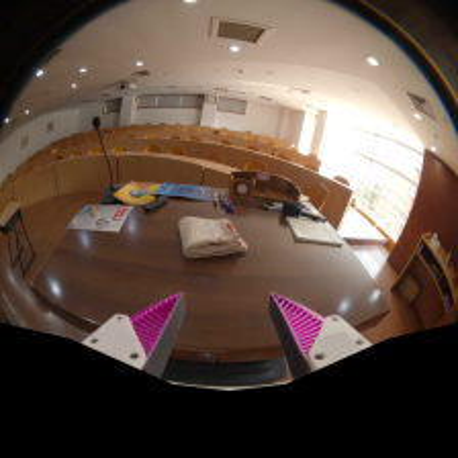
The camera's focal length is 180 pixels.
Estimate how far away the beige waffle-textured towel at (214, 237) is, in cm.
54.0
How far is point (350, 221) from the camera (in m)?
3.353
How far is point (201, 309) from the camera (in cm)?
37.3
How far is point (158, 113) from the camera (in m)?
5.779
